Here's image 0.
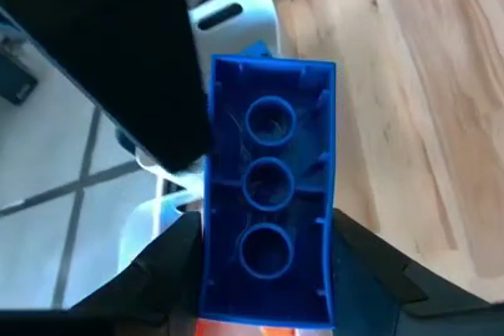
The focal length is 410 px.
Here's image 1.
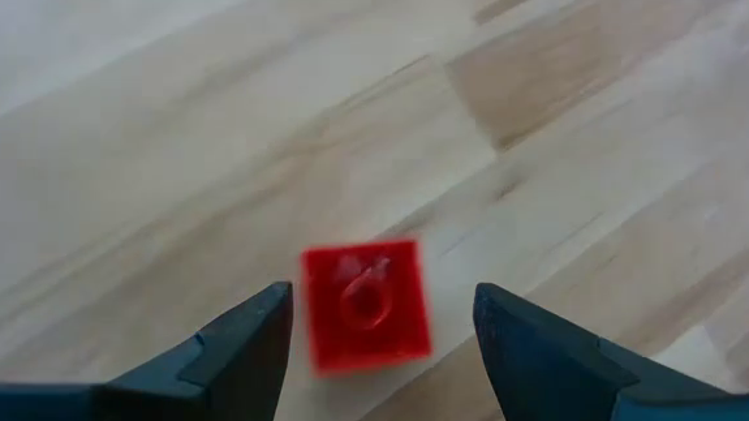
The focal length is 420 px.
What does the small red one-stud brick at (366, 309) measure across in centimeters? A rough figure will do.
3 centimeters
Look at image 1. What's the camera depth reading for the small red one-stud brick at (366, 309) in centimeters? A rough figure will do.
12 centimeters
